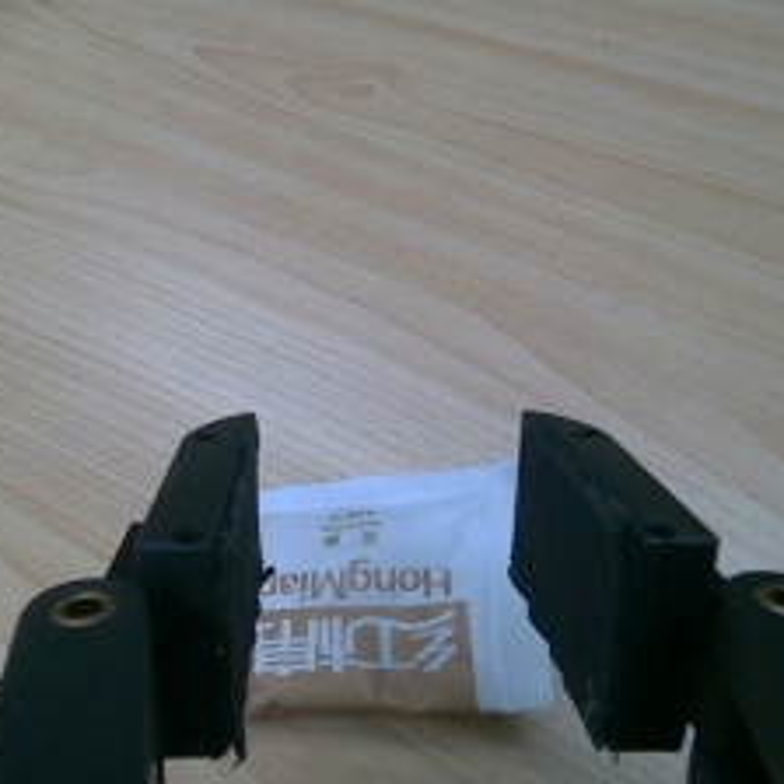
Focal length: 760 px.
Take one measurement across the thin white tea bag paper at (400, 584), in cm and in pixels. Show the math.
True size: about 4.5 cm
Edge pixels: (400, 477), (400, 708)
Size in pixels = 708 - 477 = 231 px
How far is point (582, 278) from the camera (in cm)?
18.9
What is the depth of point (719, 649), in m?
0.07
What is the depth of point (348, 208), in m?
0.21
